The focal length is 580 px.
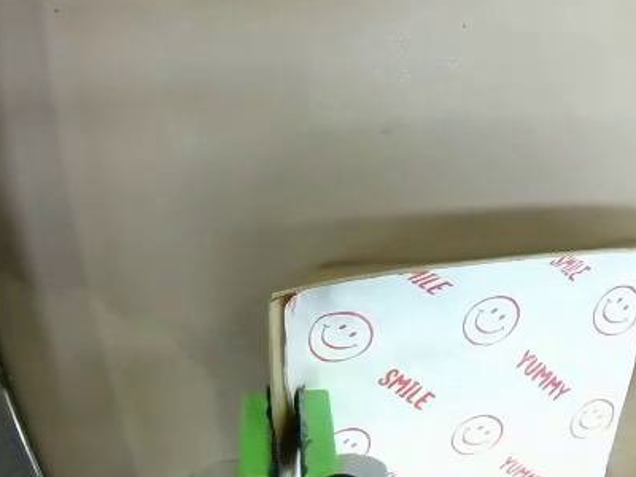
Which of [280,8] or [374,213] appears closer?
[280,8]

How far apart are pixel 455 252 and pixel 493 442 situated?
0.243 feet

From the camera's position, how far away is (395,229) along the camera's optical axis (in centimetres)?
15.9

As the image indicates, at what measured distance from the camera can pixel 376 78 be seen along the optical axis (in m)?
0.145

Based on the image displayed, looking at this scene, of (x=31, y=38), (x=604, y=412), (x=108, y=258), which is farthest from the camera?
(x=604, y=412)

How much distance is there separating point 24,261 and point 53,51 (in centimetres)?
6.1

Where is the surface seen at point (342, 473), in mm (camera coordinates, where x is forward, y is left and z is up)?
(105, -5, -45)

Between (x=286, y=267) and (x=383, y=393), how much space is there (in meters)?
0.051

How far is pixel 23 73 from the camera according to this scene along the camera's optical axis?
5.38 inches

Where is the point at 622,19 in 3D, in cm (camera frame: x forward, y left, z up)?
(14.3, -8.9, 6.3)

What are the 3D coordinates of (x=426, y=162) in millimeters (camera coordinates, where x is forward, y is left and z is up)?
(154, -30, 20)

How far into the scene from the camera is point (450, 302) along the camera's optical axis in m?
0.162

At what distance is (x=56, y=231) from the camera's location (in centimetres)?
15.2

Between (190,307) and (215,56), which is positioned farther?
(190,307)

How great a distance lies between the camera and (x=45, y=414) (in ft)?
0.564

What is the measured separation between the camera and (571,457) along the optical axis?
19.2cm

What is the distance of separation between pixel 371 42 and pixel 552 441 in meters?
0.150

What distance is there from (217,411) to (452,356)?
0.076 m

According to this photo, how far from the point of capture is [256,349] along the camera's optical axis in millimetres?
169

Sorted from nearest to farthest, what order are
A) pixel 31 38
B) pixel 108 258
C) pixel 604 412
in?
pixel 31 38
pixel 108 258
pixel 604 412

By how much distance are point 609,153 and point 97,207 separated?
0.149 metres

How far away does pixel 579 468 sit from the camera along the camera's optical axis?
0.195 metres

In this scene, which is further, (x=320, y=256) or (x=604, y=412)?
(x=604, y=412)
